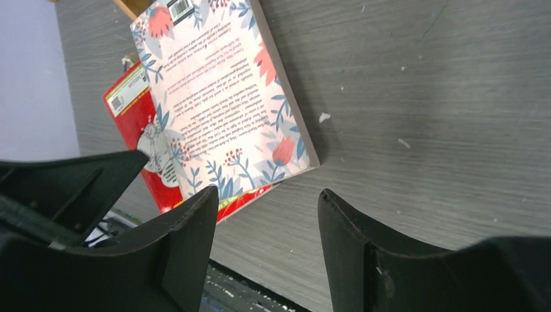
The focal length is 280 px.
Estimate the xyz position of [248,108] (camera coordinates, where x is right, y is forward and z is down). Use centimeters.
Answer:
(-1.9, 22.8, -4.2)

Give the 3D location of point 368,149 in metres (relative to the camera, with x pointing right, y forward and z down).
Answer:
(0.073, 0.212, -0.008)

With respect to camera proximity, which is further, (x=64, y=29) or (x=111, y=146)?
(x=64, y=29)

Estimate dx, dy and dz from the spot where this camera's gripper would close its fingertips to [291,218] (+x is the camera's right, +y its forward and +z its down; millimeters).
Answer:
(21, 122, 38)

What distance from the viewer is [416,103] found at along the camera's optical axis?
186 millimetres

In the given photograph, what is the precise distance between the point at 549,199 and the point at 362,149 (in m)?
0.108

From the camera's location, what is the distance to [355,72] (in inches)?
8.15

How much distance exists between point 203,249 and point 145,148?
221mm

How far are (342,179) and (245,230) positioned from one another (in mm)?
137

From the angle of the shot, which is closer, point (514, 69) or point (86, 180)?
point (514, 69)

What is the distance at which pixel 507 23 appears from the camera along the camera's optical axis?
0.151m

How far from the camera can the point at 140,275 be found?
0.063m

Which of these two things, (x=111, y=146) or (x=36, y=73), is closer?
(x=111, y=146)

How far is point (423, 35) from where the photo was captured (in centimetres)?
17.6

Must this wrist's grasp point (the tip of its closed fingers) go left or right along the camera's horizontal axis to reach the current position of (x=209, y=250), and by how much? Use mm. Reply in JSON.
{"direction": "left", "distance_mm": 26}

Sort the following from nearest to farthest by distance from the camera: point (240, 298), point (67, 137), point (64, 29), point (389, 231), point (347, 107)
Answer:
point (389, 231) < point (347, 107) < point (240, 298) < point (64, 29) < point (67, 137)

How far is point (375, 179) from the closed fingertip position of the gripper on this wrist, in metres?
0.103

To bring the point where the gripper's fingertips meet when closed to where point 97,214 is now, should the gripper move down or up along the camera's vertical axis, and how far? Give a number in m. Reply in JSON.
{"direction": "down", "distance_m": 0.022}

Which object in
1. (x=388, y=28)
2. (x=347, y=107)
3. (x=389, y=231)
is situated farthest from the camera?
(x=347, y=107)

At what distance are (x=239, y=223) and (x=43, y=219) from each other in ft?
0.594

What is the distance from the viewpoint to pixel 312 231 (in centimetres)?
25.8

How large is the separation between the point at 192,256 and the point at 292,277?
0.206 m

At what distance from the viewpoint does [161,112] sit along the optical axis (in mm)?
267

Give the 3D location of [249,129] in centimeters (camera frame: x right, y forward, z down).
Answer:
(-1.8, 22.9, -2.5)

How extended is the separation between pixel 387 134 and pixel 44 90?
0.723 meters

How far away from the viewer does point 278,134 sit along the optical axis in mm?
220

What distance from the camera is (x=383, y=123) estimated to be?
0.201m
